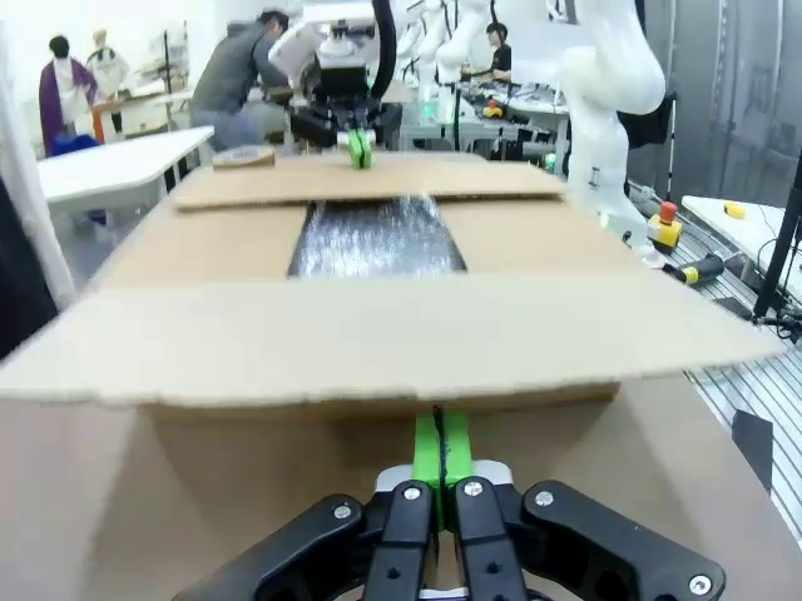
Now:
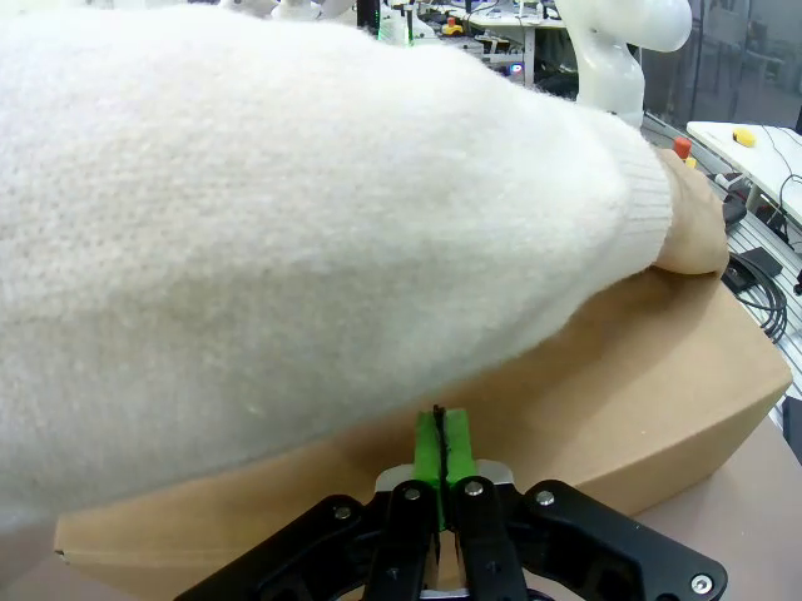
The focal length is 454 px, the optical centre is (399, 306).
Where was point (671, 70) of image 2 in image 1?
[699, 169]
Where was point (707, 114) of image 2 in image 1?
hidden
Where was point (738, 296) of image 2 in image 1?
hidden
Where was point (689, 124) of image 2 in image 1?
[685, 198]
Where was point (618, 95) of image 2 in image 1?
[602, 156]
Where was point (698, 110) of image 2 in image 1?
hidden
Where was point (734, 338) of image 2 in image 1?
[599, 248]
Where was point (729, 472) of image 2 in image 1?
[629, 396]
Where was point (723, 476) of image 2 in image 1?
[622, 397]
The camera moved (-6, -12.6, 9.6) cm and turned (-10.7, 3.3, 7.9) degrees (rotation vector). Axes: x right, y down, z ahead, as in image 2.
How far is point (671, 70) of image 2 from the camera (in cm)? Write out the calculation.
In image 1: (699, 169)
Lens distortion: too large to triangulate
Estimated depth ≈ 267.2 cm
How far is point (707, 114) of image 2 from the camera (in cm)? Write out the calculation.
In image 1: hidden, so can't triangulate
Estimated depth ≈ 250.2 cm
